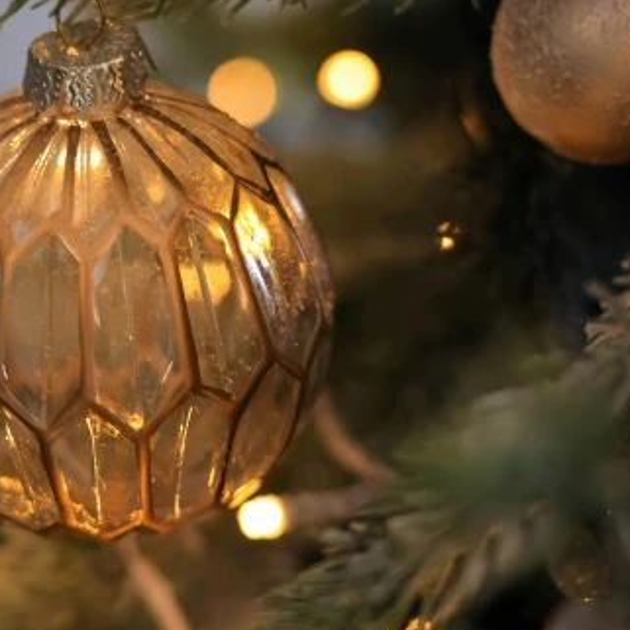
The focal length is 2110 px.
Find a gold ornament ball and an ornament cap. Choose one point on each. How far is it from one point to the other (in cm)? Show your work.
Gold ornament ball: pixel (101, 301), depth ≈ 34.7 cm
Ornament cap: pixel (87, 69), depth ≈ 35.0 cm
Offset across the image ≈ 3.8 cm
Depth offset = 35.0 - 34.7 = 0.3 cm
Distance = sqrt(offset across the image^2 + depth offset^2) = sqrt(3.8^2 + 0.3^2) = 3.8 cm
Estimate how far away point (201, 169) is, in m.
0.354
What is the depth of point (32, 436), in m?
0.354
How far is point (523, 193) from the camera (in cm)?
41.4
